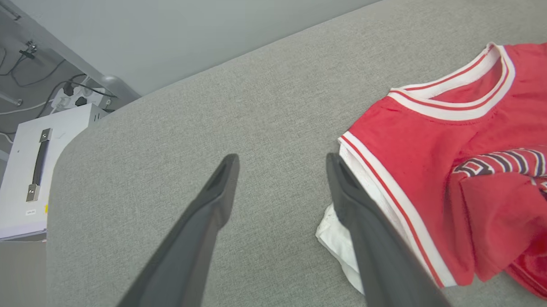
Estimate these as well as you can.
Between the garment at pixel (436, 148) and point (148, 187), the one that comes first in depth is the garment at pixel (436, 148).
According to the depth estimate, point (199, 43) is 50.4 cm from the camera.
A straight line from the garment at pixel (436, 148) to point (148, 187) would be 32.0 cm long.
